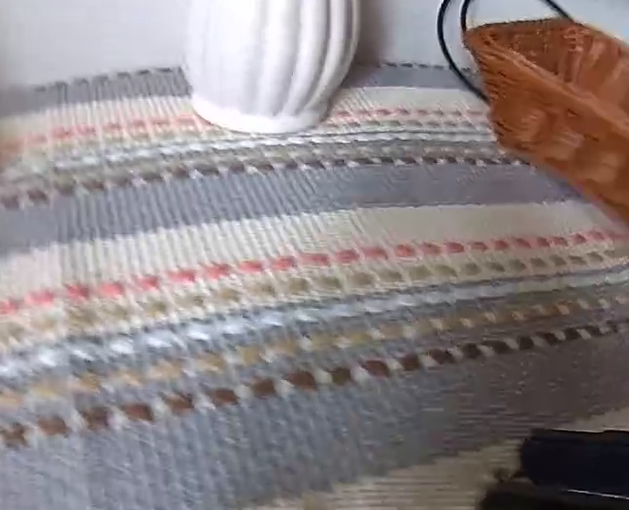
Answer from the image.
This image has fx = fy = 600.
- Does pixel (384, 102) or pixel (451, 378) sit farther from the camera?
- I'd go with pixel (384, 102).
- Can you tell me which is farther away, pixel (570, 346) or pixel (500, 224)?
- Pixel (500, 224).
- What is the direct line distance between pixel (451, 378) and pixel (120, 388)?
- About 108 mm.
- Which of pixel (120, 388) and pixel (64, 67) is at the greater distance from the camera?
- Pixel (64, 67), by depth.
